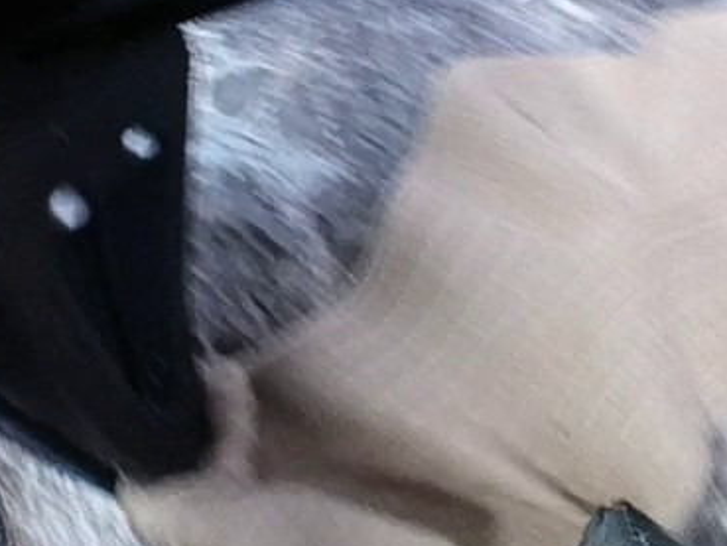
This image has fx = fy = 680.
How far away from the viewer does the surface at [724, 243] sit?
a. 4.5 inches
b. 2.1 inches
a. 4.5 inches
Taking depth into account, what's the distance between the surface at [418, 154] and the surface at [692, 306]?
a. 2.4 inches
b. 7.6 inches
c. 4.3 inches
a. 2.4 inches
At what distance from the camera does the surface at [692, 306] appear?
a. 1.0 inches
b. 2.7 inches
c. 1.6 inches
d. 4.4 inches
d. 4.4 inches
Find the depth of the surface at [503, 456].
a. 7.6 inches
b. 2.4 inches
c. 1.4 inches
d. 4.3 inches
d. 4.3 inches
